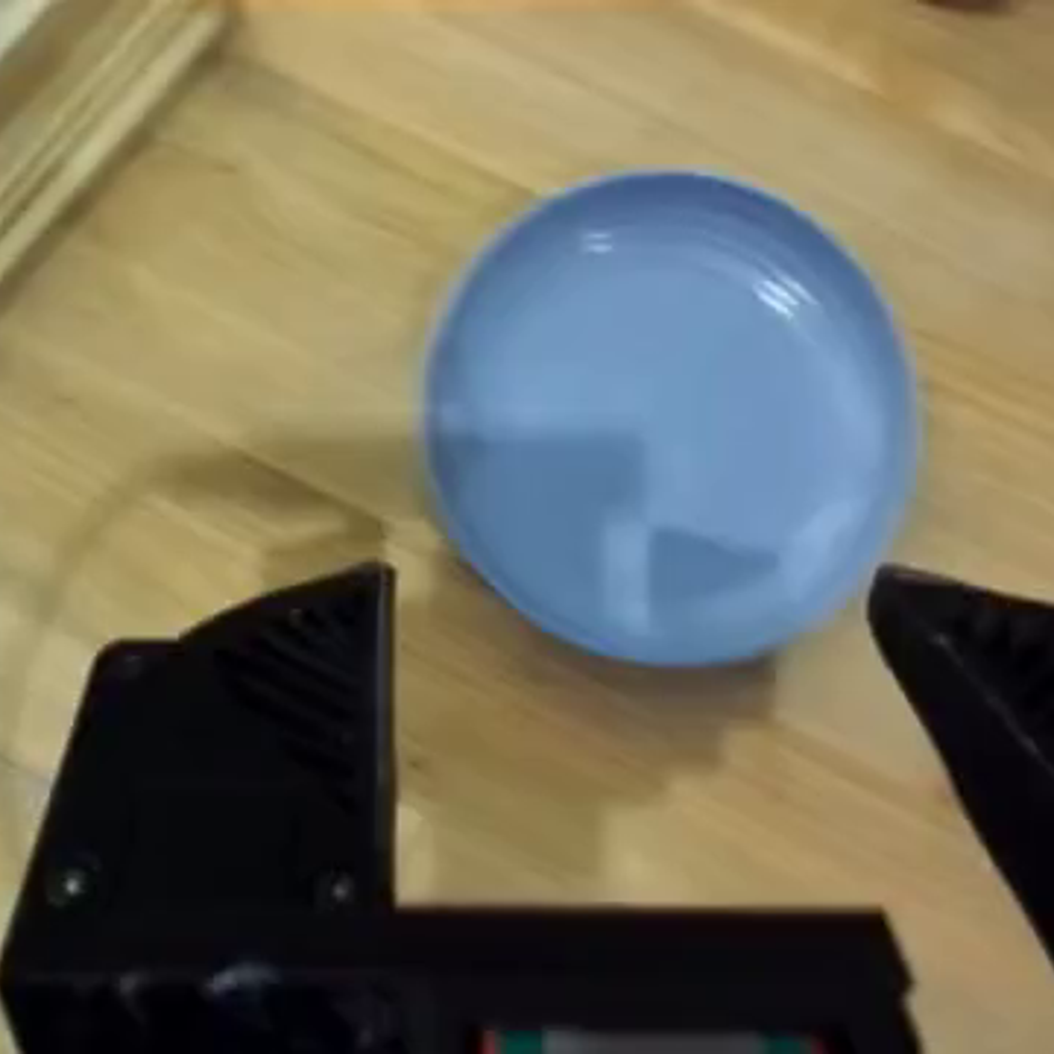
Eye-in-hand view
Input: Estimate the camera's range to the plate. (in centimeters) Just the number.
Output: 40.8
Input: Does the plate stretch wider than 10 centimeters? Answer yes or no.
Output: Yes
